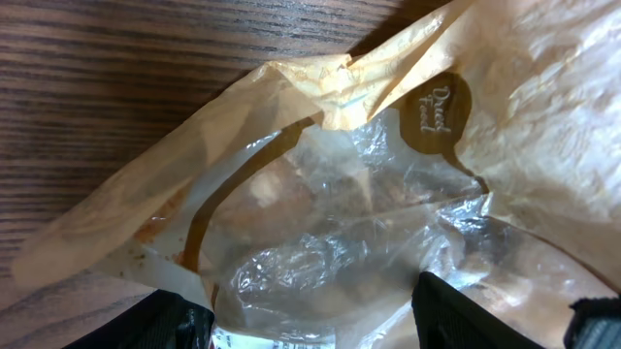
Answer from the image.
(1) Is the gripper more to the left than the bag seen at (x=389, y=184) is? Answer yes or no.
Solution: Yes.
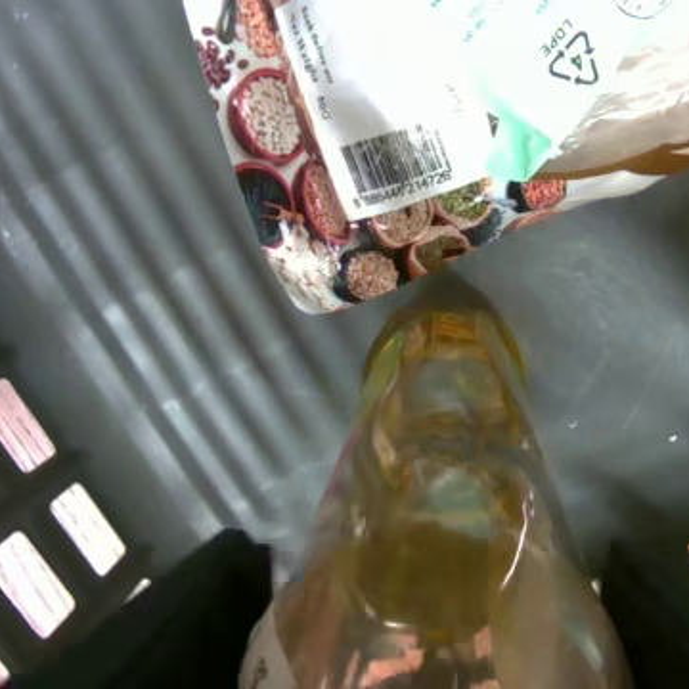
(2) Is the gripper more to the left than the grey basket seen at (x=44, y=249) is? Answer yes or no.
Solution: No.
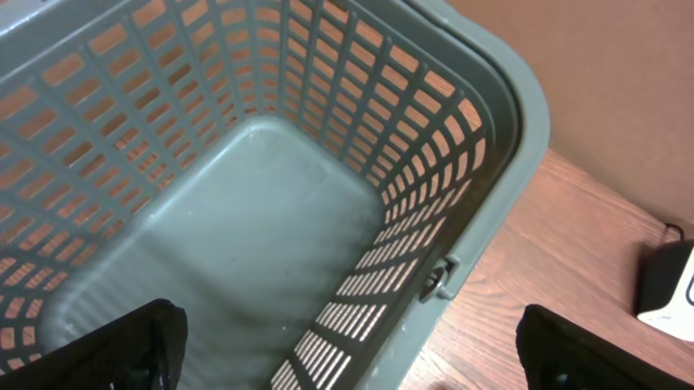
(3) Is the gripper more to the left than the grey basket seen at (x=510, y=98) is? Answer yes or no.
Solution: Yes.
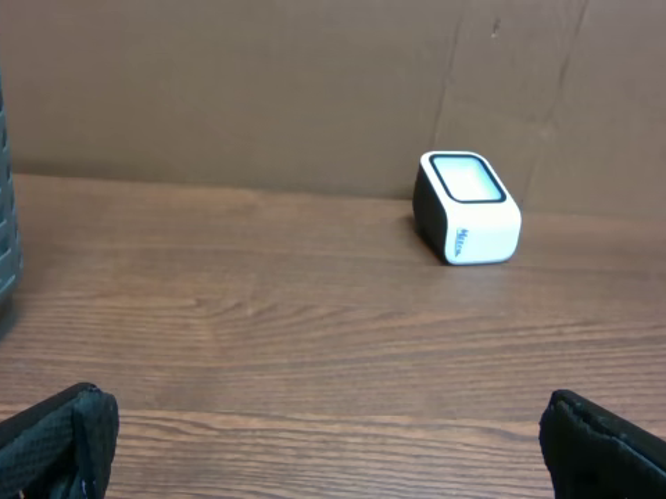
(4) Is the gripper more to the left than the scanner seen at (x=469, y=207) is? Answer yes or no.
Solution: Yes.
